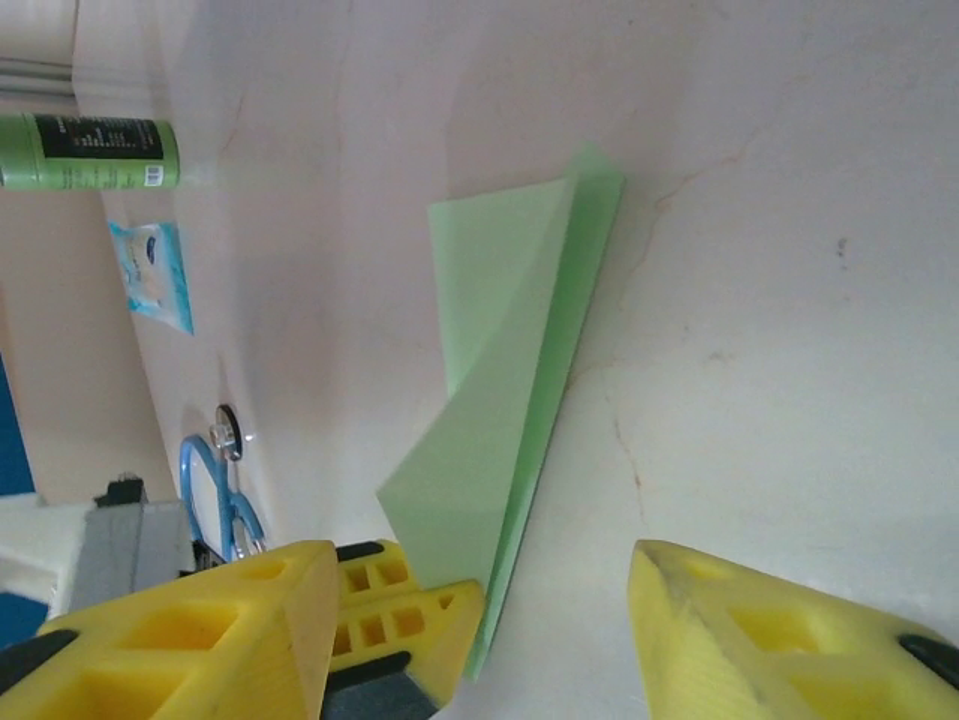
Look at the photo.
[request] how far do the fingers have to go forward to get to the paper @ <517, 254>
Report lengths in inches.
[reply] 4.4 in
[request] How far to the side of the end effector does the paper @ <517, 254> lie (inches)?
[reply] right by 0.4 in
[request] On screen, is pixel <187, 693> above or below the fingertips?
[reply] below
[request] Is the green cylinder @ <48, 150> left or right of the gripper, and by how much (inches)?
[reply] left by 11.3 in
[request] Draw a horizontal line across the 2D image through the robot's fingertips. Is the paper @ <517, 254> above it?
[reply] yes
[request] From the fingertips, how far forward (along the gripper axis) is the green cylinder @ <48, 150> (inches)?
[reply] 13.2 in
